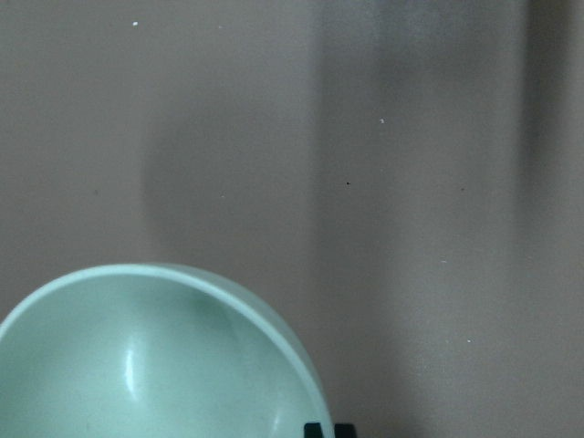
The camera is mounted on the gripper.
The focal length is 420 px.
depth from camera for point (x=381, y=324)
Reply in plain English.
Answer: Estimated at 27 centimetres.
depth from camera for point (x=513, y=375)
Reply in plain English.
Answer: Estimated at 26 centimetres.
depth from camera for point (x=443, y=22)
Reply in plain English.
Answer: Estimated at 25 centimetres.
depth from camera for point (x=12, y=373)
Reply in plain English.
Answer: Estimated at 18 centimetres.
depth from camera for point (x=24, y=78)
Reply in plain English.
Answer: Estimated at 31 centimetres.
